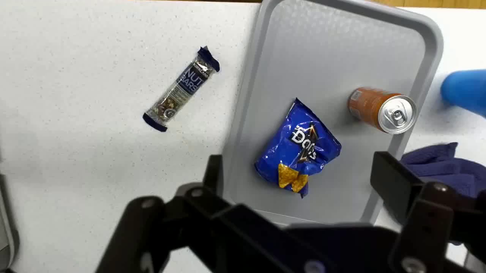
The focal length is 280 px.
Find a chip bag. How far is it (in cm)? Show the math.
Location: (302, 147)
Edge pixels: (279, 186), (320, 121)
Apparent span = √((320 - 279)² + (186 - 121)²) = 77 px
Real span ≈ 12.6 cm
Distance from the camera = focal length · real span / apparent span = 280 · 12.6 / 77 = 45.8 cm
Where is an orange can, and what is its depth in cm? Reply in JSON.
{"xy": [385, 109], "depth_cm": 37.7}
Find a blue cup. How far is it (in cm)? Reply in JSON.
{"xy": [463, 88], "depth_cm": 42.8}
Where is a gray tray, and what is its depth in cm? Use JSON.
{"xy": [333, 46], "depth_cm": 45.3}
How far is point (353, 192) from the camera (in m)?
0.522
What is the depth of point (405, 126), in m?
0.385
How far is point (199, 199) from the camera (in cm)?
10.7
